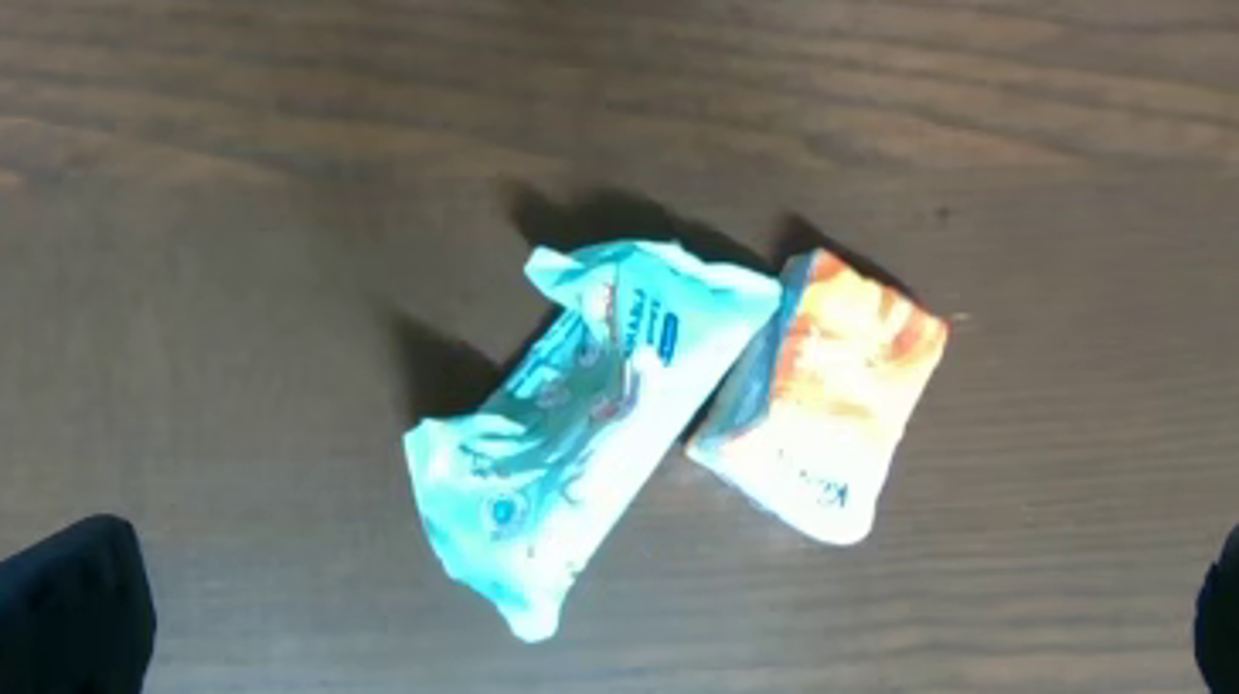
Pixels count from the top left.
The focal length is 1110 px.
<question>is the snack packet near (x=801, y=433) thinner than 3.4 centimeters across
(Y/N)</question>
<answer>N</answer>
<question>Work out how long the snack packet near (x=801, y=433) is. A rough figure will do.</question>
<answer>I make the snack packet near (x=801, y=433) about 7 centimeters.</answer>
